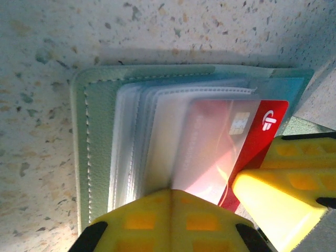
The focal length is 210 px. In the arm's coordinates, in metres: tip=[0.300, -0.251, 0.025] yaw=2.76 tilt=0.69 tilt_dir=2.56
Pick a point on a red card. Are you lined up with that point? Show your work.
Red card: pixel (265, 132)
Spot straight below the gripper: (152, 181)
Gap right in the picture: about 0.052 m
Gap up in the picture: about 0.022 m
Picture right, in the arm's axes = (cos(yaw), sin(yaw)) = (cos(2.76), sin(2.76)) = (-0.928, 0.372)
Picture up, in the arm's axes = (-sin(yaw), cos(yaw)) = (-0.372, -0.928)
Move = gap right * picture right + gap up * picture up = 0.052 * (-0.928, 0.372) + 0.022 * (-0.372, -0.928) = (-0.056, -0.001) m
Target = tip + move = (0.300, -0.251) + (-0.056, -0.001) = (0.244, -0.252) m
Length of the move = sqrt((-0.056)^2 + (-0.001)^2) = 0.056 m
Lined up (within 0.02 m)? 0.056 >= 0.02, so no
